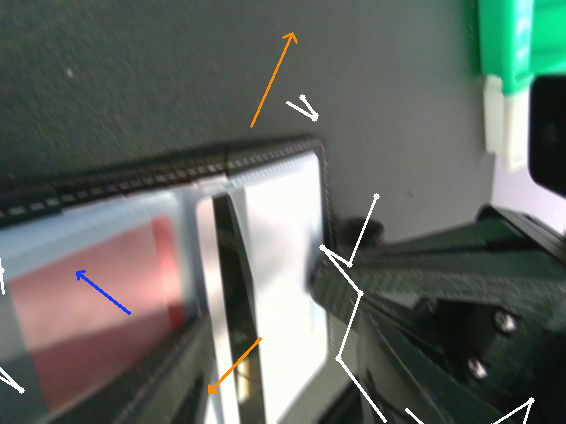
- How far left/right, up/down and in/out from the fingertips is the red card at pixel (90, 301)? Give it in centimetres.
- 3.9 centimeters to the left, then 2.6 centimeters up, then 1.9 centimeters back
